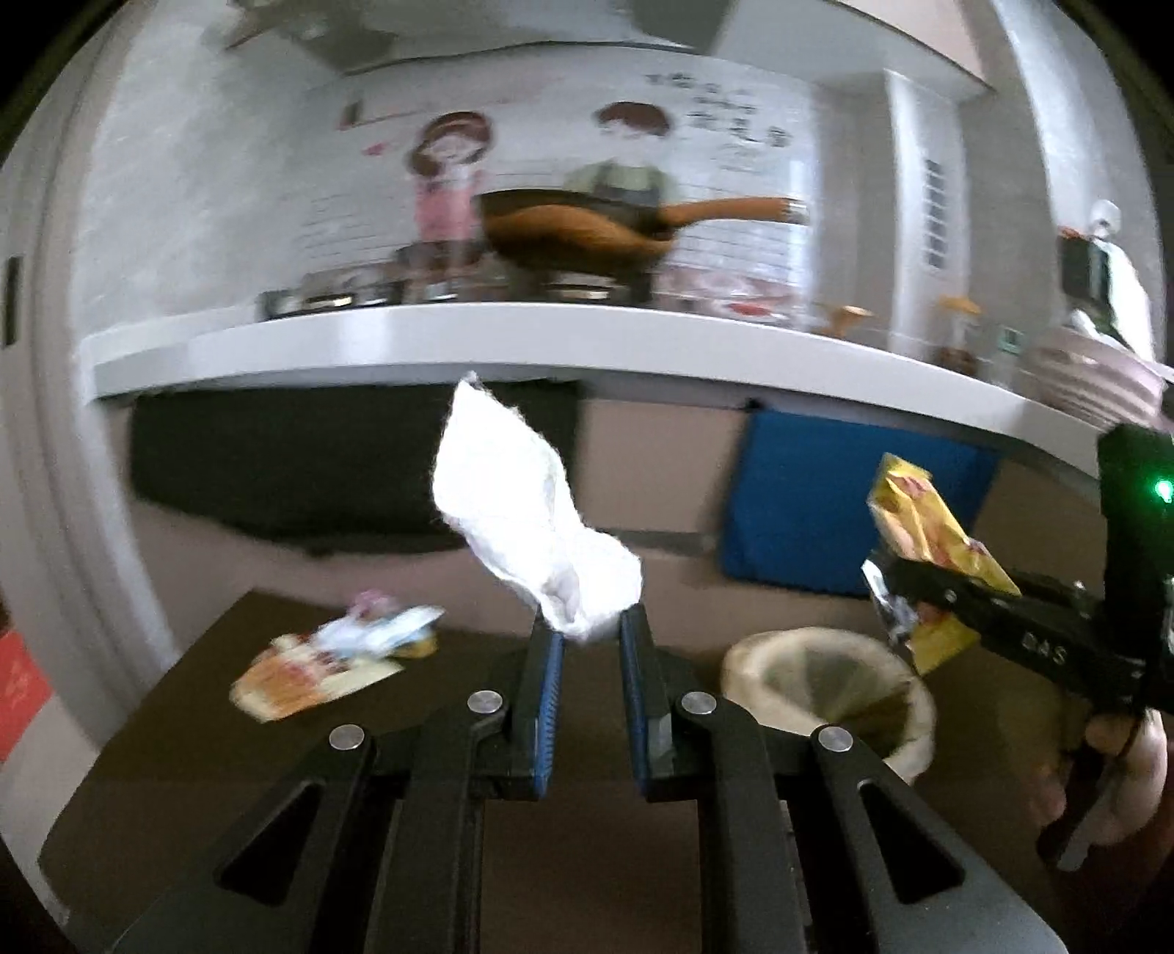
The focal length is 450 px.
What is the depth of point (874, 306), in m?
0.748
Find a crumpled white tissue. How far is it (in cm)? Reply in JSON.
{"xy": [529, 514], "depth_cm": 11.5}
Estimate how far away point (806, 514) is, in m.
0.424
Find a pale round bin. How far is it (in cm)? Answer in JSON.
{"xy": [830, 698], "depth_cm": 44.1}
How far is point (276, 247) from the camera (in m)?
0.801
